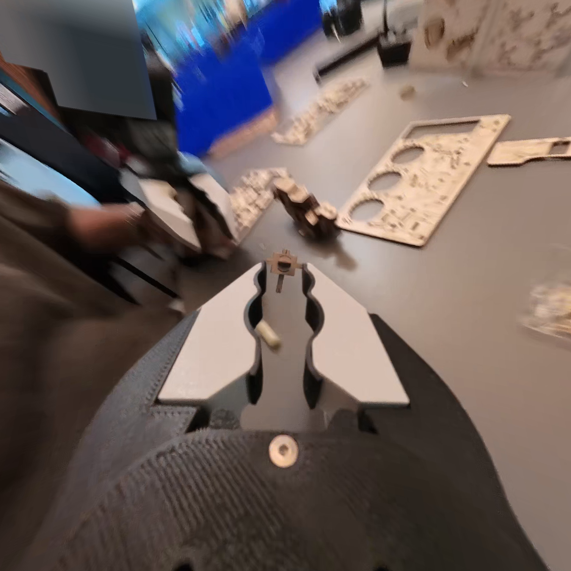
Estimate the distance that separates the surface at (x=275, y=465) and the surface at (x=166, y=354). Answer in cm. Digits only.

4.7

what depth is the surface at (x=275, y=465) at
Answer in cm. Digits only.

4.8

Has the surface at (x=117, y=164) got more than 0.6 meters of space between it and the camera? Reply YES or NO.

YES

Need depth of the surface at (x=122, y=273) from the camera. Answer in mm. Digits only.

2053

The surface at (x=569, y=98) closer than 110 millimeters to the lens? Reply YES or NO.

NO

